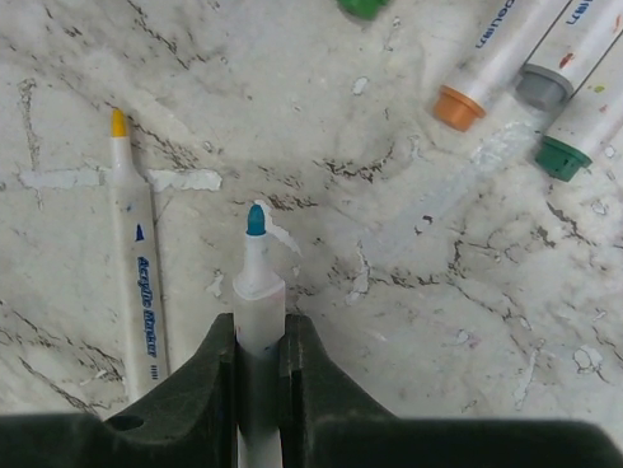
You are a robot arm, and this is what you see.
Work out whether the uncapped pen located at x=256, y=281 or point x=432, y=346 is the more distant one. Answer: Point x=432, y=346 is the more distant one.
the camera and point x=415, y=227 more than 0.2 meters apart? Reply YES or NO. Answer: NO
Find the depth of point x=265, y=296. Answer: About 12.2 centimeters from the camera.
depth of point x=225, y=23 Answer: Approximately 13.2 centimeters.
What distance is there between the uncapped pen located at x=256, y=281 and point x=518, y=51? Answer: Best guess: 8.0 centimeters.
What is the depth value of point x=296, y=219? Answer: The camera is 14.2 centimeters from point x=296, y=219.
